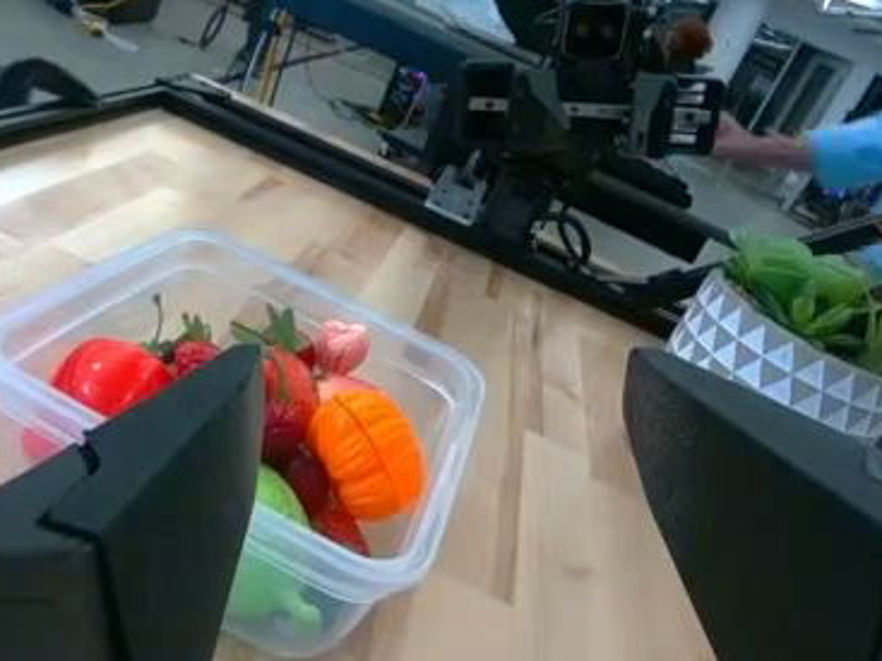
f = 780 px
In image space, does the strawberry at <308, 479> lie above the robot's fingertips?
No.
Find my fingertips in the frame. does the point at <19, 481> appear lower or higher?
Lower.
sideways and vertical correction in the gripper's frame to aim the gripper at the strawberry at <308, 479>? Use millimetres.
Left 36 millimetres / down 129 millimetres.
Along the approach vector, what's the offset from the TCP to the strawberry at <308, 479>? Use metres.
~0.150 metres.
